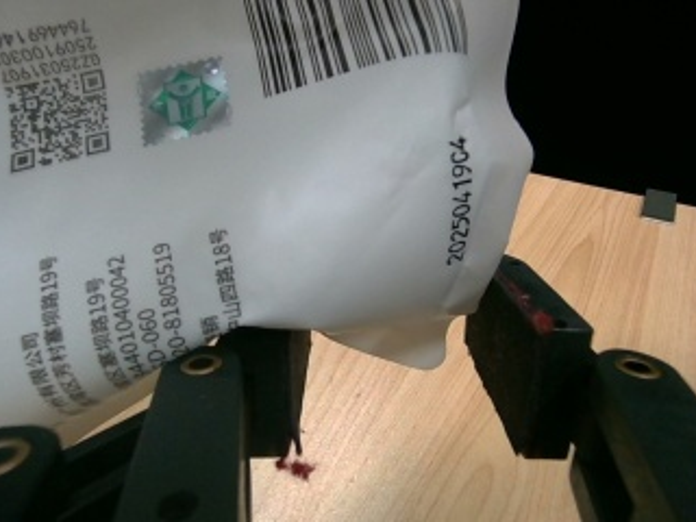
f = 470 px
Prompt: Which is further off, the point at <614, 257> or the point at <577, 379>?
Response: point at <614, 257>

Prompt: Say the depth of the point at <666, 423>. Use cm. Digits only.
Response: 5.7

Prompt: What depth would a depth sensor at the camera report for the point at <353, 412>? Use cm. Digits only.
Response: 20.5

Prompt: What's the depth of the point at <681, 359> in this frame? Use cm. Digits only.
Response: 22.6

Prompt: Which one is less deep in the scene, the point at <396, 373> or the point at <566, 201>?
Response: point at <396, 373>

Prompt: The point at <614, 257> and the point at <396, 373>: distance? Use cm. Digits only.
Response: 16.9

